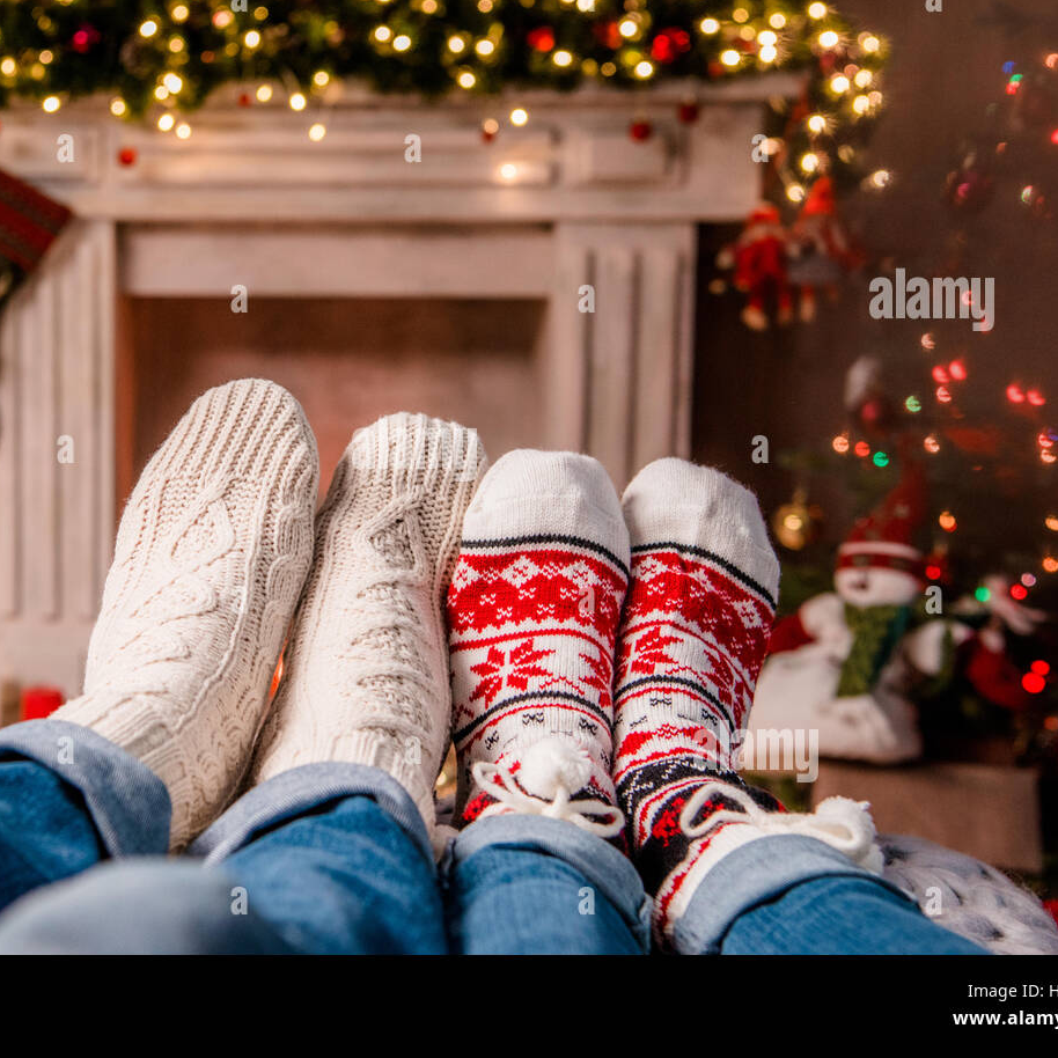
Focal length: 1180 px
Can you tell whether the red and white patterned sock seen at <690, 671> is broader than 12 centimeters? Answer yes or no. -> no
Grasp planning: width of the cream cable-knit sock seen at <203, 596>? I need it in cm. No need to be exact. -> 11
What's the distance from my viewpoint to the red and white patterned sock seen at <690, 671>? I need it in cm. No need to be exact. -> 72
Measure how far the red and white patterned sock seen at <690, 671> and the cream cable-knit sock seen at <203, 596> are from each other. I need it in cm. No need to be exact. -> 30
